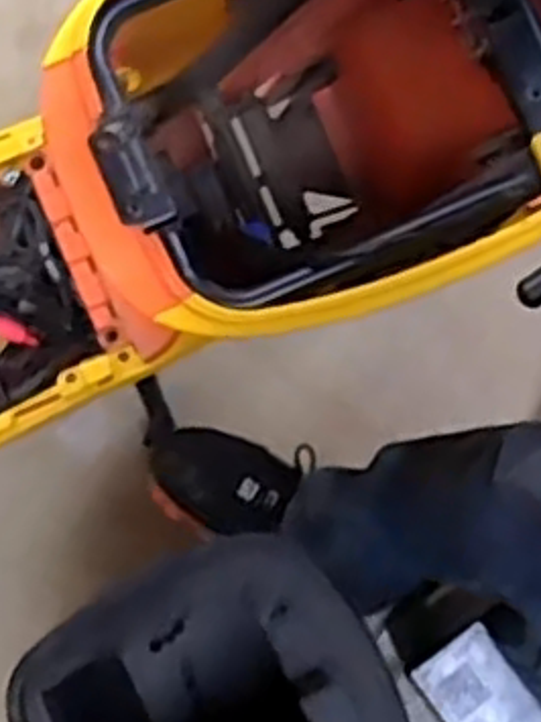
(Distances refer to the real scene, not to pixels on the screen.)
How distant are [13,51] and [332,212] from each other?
486 mm

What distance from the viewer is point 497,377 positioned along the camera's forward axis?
124.3cm

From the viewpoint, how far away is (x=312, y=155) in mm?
1023

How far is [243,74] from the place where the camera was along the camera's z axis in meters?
1.019

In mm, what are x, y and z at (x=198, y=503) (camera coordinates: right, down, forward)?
(-68, 131, 1105)

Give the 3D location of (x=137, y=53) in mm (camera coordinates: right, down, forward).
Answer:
(-114, -262, 952)

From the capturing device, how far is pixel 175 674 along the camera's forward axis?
1173 mm

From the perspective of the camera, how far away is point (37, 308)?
1.026m

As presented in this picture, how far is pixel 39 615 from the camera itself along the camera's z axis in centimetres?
126.2

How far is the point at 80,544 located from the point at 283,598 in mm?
432

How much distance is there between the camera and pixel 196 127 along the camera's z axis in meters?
1.001

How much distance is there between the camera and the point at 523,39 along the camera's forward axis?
2.204 feet

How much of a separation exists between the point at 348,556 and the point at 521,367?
1.168ft

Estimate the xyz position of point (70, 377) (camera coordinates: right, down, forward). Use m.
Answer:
(-0.175, 0.013, 1.012)

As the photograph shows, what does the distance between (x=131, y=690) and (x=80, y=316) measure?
37.5 centimetres

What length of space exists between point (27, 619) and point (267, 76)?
0.640m

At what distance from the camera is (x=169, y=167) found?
3.240 ft
